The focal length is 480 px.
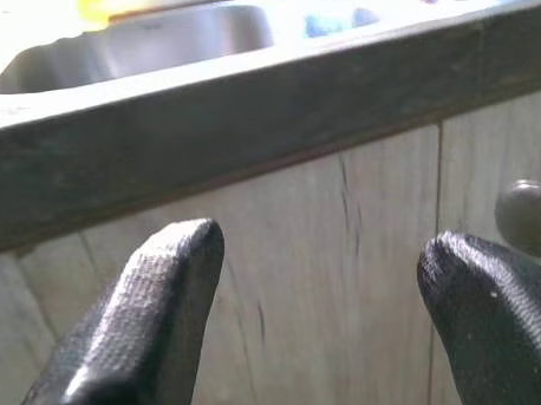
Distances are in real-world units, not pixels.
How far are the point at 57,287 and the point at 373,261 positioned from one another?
30.6cm

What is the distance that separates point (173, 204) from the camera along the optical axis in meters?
0.391

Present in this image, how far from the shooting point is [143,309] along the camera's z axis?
6.7 cm

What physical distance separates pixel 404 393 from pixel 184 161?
47.5 centimetres

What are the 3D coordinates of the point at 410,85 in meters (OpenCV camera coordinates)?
(0.121, -0.101, 0.410)

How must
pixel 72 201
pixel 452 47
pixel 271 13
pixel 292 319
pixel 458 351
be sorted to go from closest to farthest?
pixel 458 351 → pixel 72 201 → pixel 452 47 → pixel 292 319 → pixel 271 13

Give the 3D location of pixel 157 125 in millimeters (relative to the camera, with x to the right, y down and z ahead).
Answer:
(-80, -54, 344)

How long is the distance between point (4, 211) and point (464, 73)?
0.391m

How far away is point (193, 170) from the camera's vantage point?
0.370 metres

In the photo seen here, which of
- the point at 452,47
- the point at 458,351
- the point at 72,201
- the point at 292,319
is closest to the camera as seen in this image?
the point at 458,351

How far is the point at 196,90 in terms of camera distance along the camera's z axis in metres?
0.344

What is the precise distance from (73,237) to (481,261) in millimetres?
346

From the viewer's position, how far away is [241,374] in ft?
1.680

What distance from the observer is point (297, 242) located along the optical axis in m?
0.461

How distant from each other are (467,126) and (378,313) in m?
0.230

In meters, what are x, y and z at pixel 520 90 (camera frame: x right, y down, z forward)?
(0.254, -0.114, 0.477)

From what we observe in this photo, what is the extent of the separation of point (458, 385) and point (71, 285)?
36.3 centimetres

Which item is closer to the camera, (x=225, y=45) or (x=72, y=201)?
(x=72, y=201)

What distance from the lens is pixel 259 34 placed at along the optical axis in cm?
80.2

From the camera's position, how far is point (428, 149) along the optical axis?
1.553 ft

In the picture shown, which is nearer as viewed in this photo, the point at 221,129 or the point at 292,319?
the point at 221,129

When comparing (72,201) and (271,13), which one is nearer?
(72,201)

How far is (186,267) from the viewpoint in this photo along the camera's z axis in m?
0.078
